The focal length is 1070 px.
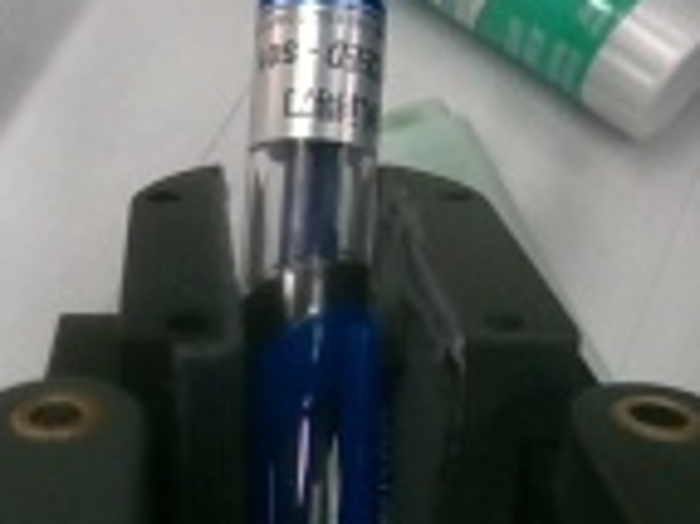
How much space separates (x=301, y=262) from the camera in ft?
0.301

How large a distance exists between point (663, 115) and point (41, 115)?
0.128 meters

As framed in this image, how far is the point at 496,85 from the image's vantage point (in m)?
0.233

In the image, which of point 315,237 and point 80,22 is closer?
point 315,237

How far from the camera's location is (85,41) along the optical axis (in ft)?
0.787

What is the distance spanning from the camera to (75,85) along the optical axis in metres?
0.233

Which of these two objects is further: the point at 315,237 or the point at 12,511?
the point at 315,237

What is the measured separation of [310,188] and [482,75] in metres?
0.148

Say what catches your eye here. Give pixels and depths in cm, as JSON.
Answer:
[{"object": "blue pen", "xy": [315, 266], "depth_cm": 9.1}]

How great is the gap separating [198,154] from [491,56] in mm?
67

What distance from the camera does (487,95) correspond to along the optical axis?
23.2cm

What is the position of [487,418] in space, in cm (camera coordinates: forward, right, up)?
(8.0, 1.0, -1.2)

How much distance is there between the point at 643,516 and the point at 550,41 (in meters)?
0.162

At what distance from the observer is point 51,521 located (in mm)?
65

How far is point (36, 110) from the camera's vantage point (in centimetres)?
22.9

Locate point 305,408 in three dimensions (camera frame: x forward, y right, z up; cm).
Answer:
(9.0, -0.4, -1.3)

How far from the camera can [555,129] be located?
0.744ft
